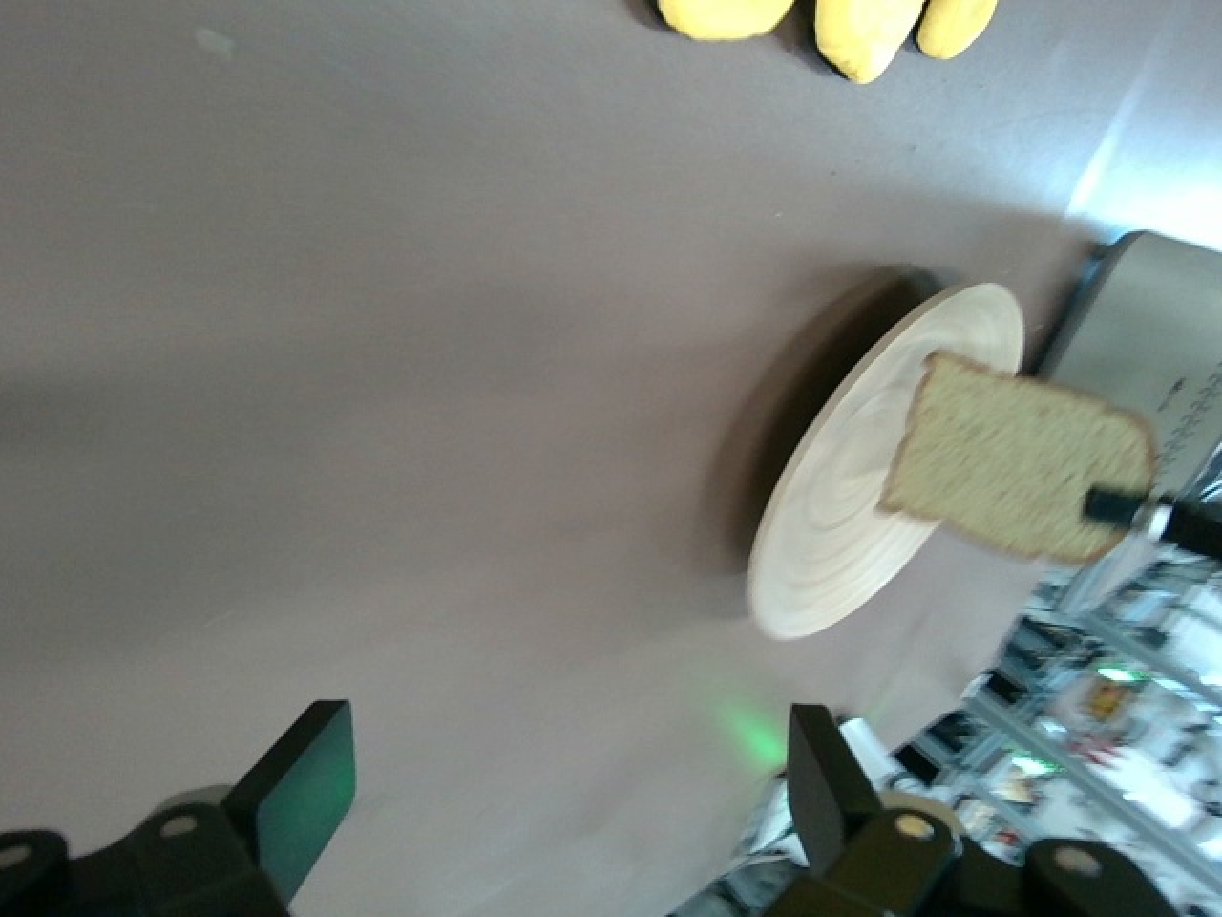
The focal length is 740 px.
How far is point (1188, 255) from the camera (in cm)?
64.6
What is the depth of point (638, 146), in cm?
30.6
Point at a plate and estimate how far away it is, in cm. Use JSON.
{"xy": [825, 553], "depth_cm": 59.4}
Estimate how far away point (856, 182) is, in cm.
41.2
